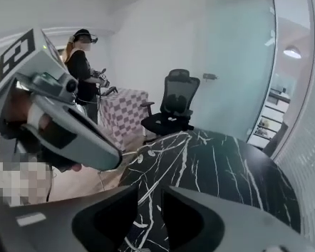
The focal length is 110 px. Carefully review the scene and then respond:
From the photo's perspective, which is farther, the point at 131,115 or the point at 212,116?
the point at 212,116

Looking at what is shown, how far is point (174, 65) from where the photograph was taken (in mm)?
1619

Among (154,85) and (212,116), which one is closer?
(212,116)

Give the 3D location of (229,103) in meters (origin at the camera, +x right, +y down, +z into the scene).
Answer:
(1.063, -0.340, 1.415)

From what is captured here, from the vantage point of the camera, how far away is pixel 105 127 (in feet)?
4.75

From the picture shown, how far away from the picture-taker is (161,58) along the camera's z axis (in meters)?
1.69

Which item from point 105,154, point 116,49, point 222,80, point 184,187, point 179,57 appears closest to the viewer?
point 105,154

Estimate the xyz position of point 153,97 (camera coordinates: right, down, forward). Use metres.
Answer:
(-0.075, -0.573, 2.087)

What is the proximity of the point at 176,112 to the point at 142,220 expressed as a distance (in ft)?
4.70

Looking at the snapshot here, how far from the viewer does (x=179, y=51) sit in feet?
4.89

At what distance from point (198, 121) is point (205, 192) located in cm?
159.0

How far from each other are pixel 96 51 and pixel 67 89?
2.84 metres

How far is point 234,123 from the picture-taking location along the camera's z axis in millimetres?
1488

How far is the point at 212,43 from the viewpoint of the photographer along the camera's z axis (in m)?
1.21

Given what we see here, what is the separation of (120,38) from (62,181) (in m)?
2.87

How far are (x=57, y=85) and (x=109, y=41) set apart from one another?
9.889ft

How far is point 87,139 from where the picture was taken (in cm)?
7.9

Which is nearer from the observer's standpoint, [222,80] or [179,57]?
[222,80]

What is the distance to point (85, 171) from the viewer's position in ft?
3.87

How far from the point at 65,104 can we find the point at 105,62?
9.553 feet

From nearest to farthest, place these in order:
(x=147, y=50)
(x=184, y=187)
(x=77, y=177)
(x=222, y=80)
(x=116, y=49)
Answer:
(x=184, y=187) < (x=77, y=177) < (x=222, y=80) < (x=147, y=50) < (x=116, y=49)

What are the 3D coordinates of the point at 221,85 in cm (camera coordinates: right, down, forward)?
(92.0, -59.1, 137.4)

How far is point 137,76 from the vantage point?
6.893 feet
